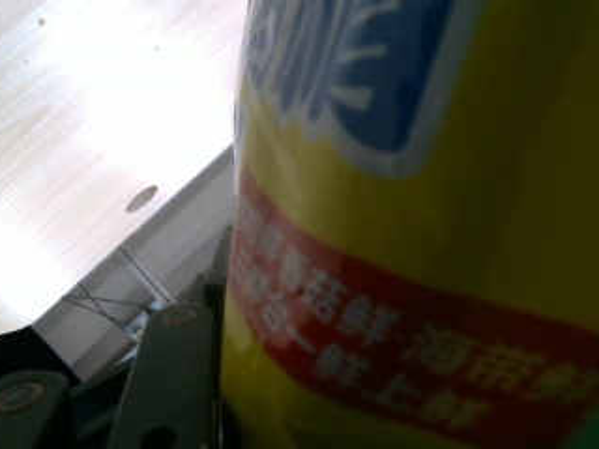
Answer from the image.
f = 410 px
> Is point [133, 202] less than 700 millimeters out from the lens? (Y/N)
Y.
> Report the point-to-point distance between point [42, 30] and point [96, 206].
Approx. 216 millimeters.
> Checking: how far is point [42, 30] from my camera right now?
Approx. 182 millimeters.
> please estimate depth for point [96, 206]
Approx. 372 millimeters.
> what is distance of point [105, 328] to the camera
Approx. 1194 millimeters.
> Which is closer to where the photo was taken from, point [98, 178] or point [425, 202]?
Point [425, 202].
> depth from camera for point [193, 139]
Approx. 431 millimeters.
